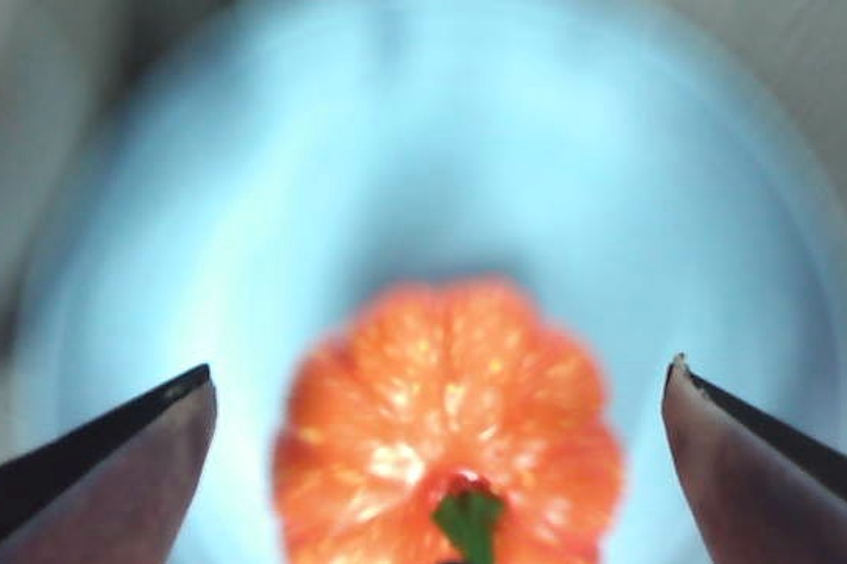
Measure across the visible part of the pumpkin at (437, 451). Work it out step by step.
Physical size ~ 7.0 cm
Opposite edges: (275, 451), (621, 451)
Size in pixels = 621 - 275 = 346 px
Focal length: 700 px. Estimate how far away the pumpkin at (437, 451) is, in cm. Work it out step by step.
Depth = focal length * physical size / size in pixels = 700 * 7.0 / 346 = 14.2 cm
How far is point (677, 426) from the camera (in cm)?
12.4
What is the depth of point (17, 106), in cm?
13.3
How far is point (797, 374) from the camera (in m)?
0.187
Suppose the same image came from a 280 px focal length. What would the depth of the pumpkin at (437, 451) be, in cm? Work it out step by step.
Depth = focal length * physical size / size in pixels = 280 * 7.0 / 346 = 5.7 cm
